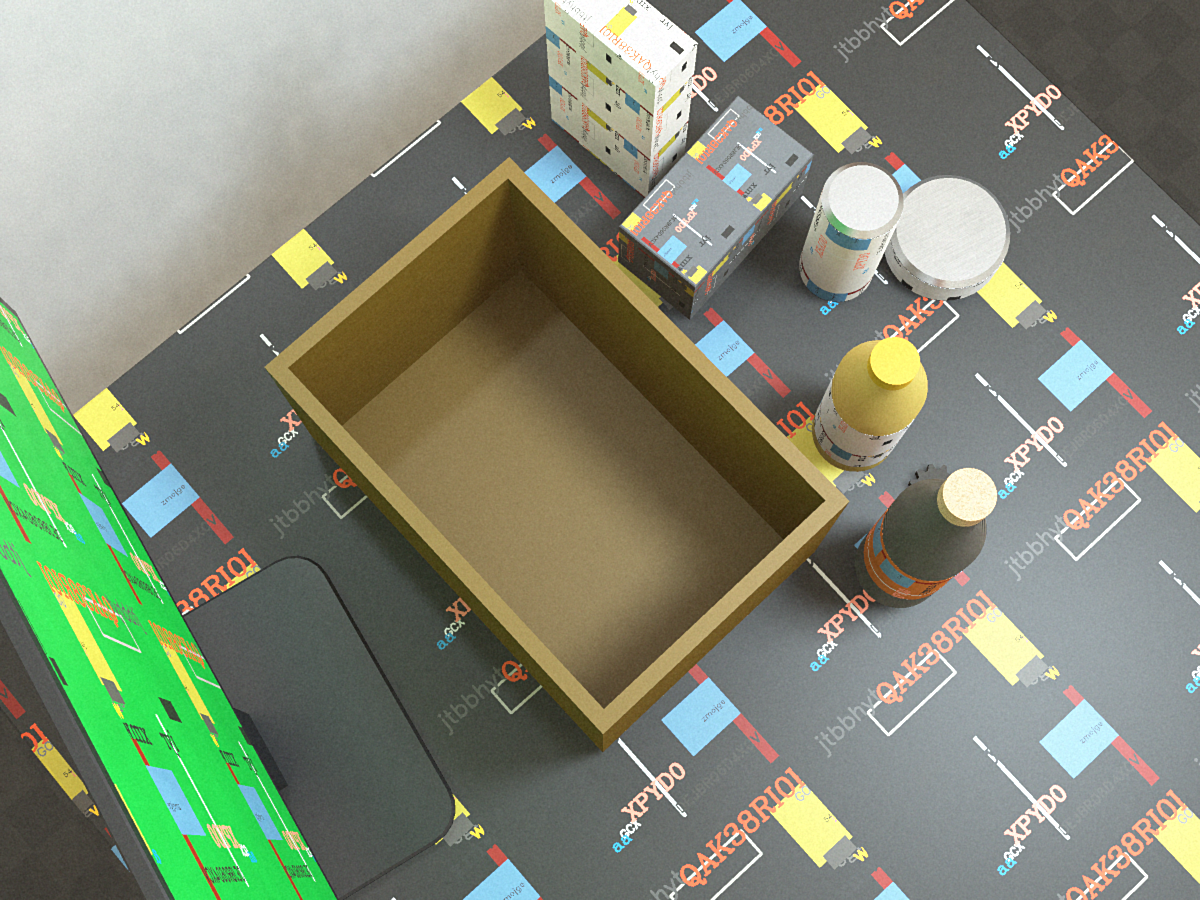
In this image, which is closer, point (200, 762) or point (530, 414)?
point (200, 762)

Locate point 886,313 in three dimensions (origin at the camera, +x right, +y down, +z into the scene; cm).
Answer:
(20.5, -9.8, 120.2)

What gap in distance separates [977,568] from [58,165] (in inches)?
31.03

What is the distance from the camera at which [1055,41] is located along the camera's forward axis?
6.800ft

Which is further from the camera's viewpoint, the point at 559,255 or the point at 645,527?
the point at 645,527

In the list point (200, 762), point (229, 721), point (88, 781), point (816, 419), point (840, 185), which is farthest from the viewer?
point (816, 419)

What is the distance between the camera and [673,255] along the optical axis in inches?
44.74

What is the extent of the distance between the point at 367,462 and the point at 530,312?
0.241 m

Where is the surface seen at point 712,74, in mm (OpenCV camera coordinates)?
(83, -278, 1246)

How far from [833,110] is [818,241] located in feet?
0.537

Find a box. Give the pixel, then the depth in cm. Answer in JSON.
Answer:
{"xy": [621, 84], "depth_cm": 108.0}

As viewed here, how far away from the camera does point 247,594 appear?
1.144 m

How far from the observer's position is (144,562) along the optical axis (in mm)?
994

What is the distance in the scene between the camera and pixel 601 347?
117.9 centimetres

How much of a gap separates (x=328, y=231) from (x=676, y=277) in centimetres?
26.3

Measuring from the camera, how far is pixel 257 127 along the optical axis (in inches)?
60.72

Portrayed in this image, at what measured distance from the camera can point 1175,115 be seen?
2.049 metres

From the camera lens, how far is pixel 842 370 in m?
1.061
